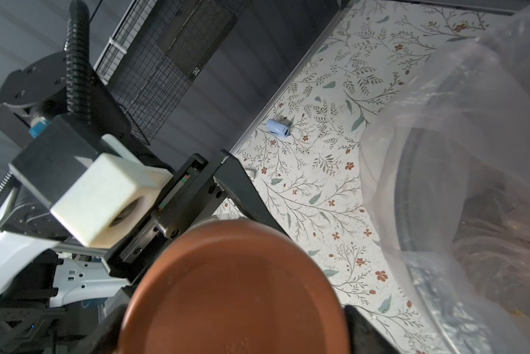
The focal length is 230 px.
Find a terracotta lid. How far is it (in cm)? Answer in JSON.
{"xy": [233, 323], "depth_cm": 7.5}
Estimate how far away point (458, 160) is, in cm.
17.0
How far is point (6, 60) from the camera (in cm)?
42.3
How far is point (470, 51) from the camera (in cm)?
14.7
